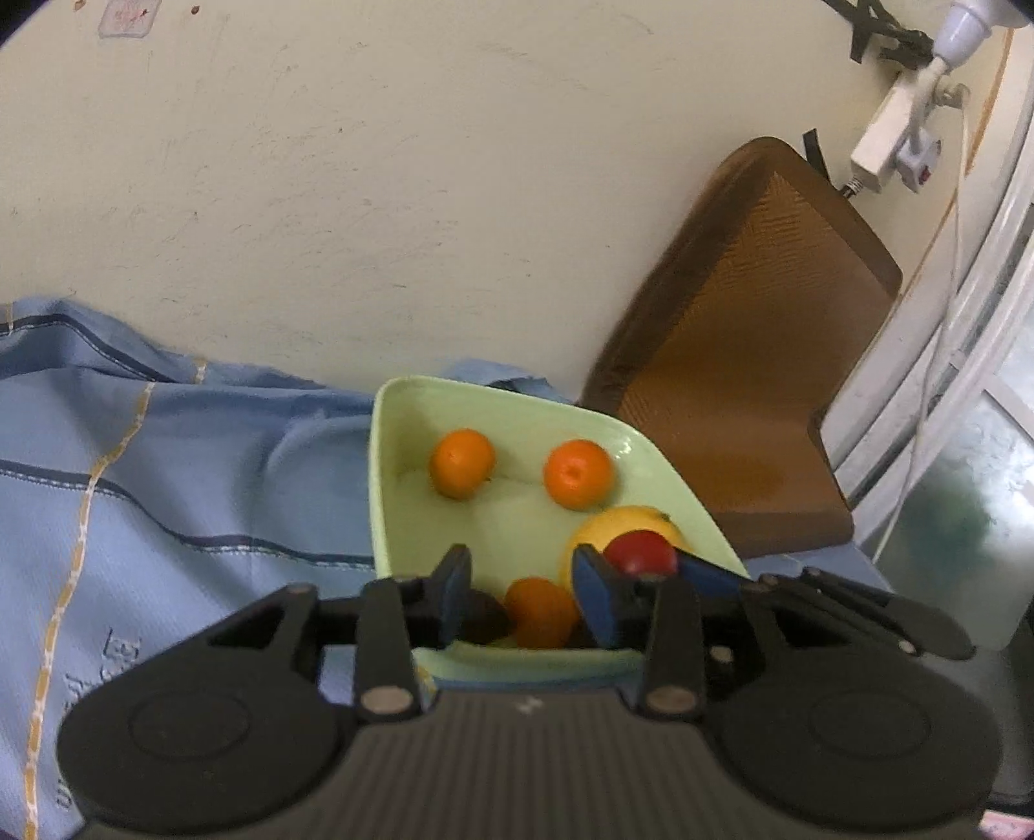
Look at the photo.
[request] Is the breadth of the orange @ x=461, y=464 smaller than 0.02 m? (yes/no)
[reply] No.
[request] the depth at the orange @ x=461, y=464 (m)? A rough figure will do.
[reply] The orange @ x=461, y=464 sits about 0.24 m away.
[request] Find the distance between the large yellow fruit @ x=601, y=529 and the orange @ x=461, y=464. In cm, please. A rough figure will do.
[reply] 8 cm or so.
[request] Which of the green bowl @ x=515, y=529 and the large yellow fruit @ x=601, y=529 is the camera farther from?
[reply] The green bowl is more distant.
